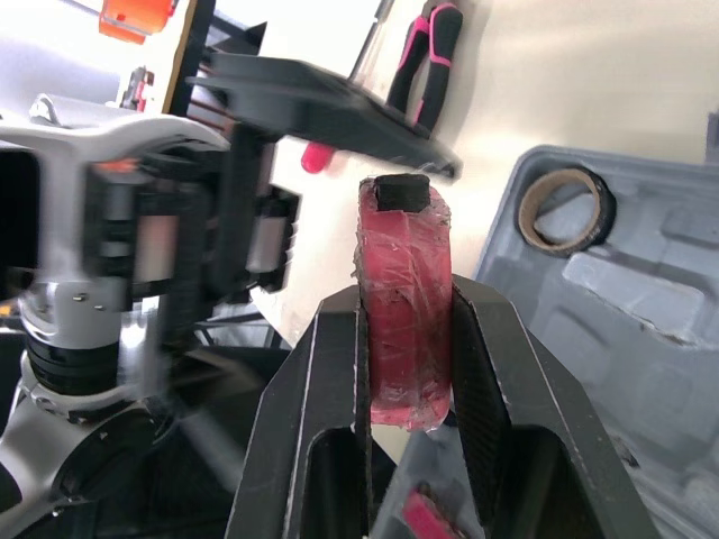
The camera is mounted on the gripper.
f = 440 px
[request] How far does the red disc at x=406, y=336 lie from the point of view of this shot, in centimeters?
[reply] 8.3
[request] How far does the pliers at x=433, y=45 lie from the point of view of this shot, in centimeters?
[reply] 27.9
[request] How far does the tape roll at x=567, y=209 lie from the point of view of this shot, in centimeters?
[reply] 20.0
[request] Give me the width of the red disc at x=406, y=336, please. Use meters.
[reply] 0.017
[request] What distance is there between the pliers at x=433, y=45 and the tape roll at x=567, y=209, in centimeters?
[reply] 14.8
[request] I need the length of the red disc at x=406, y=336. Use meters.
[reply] 0.051
